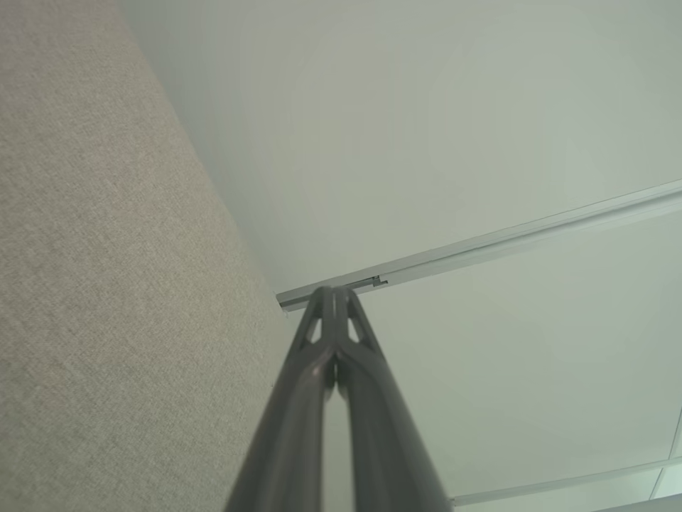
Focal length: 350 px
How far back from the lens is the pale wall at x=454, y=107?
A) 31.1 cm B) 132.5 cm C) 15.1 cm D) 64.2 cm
D
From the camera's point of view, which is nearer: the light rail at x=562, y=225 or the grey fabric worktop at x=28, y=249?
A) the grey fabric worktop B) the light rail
A
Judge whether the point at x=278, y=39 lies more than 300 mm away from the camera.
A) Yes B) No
A
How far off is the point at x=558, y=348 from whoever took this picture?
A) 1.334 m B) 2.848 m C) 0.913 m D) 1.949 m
C
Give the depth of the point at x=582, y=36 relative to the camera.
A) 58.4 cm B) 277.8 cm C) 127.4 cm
A
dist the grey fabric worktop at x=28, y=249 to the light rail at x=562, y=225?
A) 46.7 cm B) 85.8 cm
B
